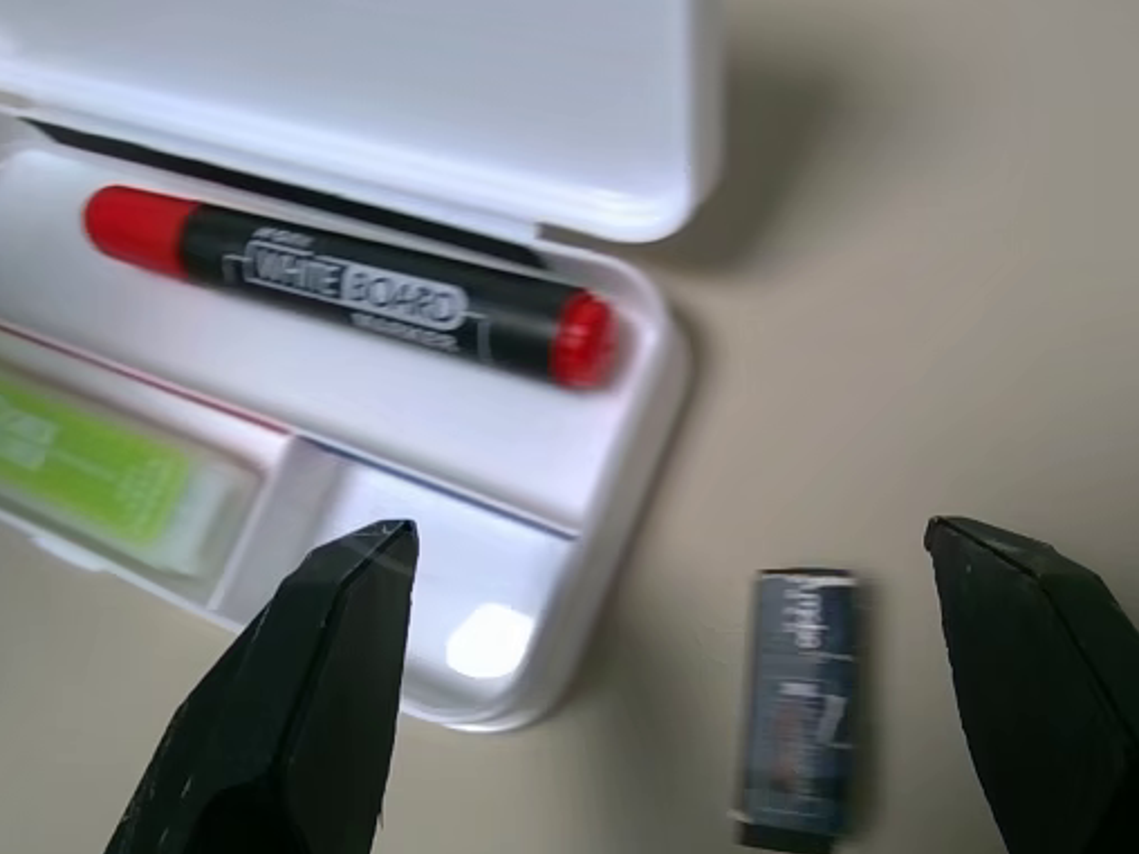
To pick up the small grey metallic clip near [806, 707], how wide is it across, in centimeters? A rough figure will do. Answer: About 2 centimeters
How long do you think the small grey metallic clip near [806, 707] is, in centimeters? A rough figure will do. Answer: About 4 centimeters
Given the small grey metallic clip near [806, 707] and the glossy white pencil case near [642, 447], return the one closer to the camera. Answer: The small grey metallic clip
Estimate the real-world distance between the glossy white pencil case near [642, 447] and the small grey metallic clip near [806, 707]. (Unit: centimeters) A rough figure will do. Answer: About 5 centimeters
